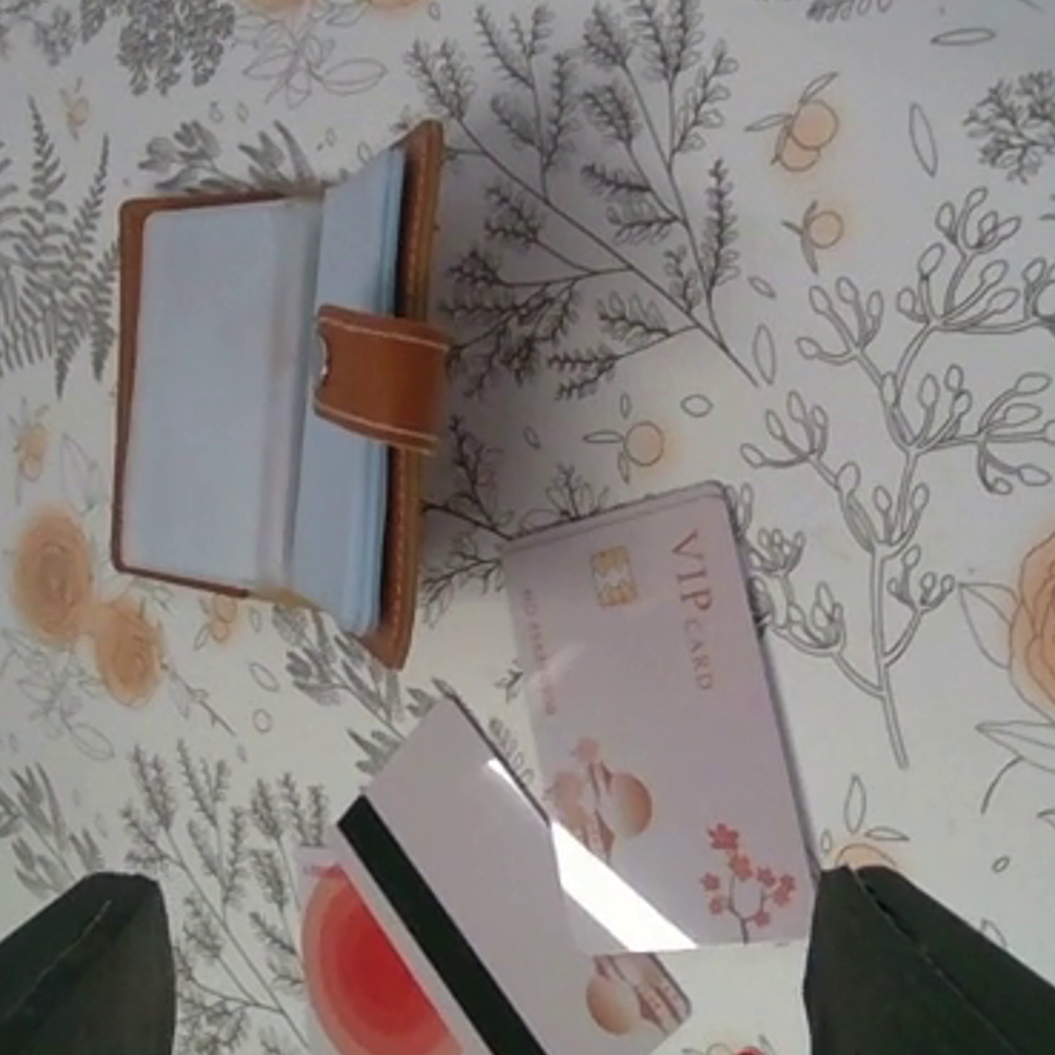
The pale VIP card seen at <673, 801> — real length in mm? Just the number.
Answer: 88
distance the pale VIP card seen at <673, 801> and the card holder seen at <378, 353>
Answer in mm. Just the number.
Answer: 107
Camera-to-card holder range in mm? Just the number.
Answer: 215
